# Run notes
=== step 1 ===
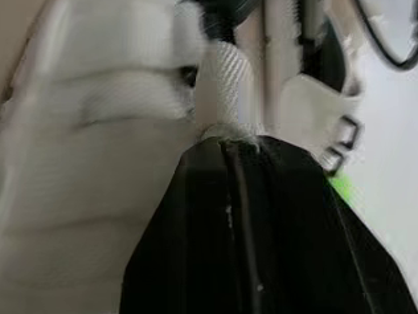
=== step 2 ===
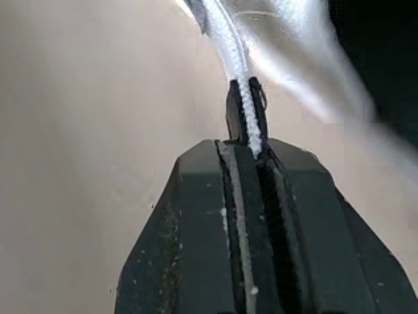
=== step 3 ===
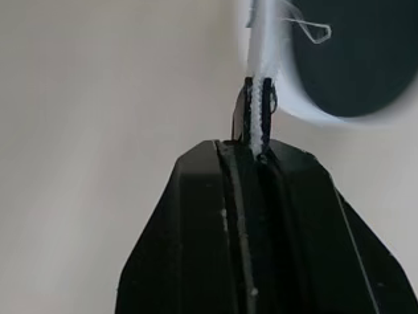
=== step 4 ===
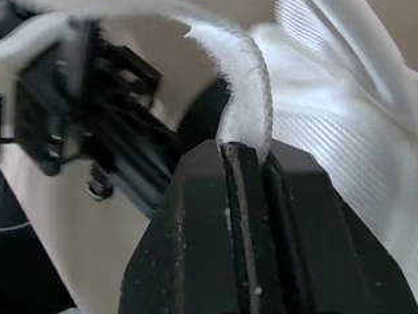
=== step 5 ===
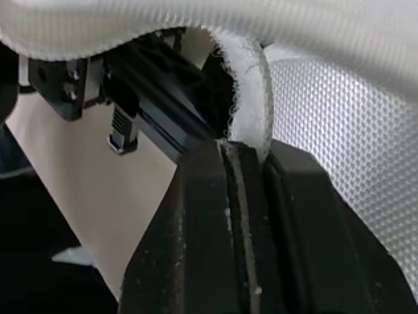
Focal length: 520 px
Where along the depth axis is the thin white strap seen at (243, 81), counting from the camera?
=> About 88mm.
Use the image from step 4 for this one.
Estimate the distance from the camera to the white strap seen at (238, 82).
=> About 86mm.
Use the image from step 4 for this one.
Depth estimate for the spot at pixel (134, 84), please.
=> About 236mm.
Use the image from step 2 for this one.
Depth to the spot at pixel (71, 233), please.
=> About 157mm.
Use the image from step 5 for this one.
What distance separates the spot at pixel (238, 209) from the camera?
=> About 70mm.
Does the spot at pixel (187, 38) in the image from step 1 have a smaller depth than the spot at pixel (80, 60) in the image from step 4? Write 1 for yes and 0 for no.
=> 1
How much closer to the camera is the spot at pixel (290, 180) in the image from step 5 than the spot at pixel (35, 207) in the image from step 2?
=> 93mm.
